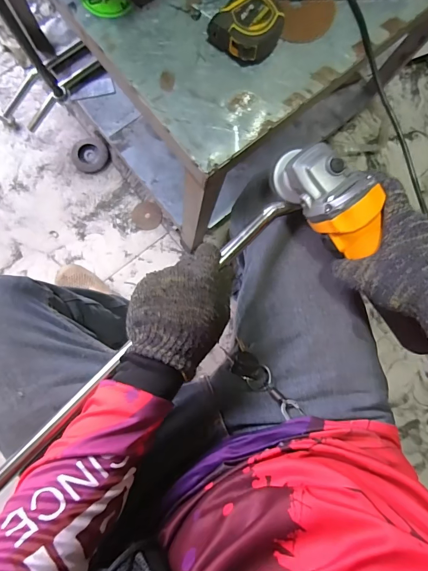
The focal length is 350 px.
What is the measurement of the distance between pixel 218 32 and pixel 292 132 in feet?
1.53

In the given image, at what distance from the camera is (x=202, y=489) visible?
330mm

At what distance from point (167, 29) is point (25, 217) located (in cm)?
66.0

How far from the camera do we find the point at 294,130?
0.81 metres

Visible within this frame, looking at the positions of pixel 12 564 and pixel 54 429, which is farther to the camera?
pixel 54 429

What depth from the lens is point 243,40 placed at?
15.17 inches

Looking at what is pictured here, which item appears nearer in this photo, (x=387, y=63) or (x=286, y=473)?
(x=286, y=473)

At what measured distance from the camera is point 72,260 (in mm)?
897

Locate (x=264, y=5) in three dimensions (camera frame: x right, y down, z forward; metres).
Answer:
(0.056, -0.315, 0.380)

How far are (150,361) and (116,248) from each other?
64.0cm

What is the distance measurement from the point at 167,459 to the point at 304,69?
1.622 feet

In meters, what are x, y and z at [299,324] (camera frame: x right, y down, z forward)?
(0.102, 0.046, 0.411)

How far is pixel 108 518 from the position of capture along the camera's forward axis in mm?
299

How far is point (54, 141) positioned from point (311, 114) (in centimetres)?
65.7

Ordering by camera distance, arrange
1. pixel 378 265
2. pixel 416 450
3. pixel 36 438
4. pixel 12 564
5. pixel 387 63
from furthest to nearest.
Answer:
1. pixel 416 450
2. pixel 387 63
3. pixel 36 438
4. pixel 378 265
5. pixel 12 564

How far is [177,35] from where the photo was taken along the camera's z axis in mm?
408

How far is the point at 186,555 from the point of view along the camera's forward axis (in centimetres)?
29.1

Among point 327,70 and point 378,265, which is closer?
point 378,265

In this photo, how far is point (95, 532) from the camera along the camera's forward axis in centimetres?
28.6

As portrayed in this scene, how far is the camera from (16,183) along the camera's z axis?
89.5 cm

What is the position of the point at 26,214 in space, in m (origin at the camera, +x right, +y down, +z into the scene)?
(-0.481, -0.183, 0.895)

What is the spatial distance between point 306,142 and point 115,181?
497mm

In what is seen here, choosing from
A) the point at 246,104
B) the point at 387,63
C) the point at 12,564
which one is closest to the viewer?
the point at 12,564
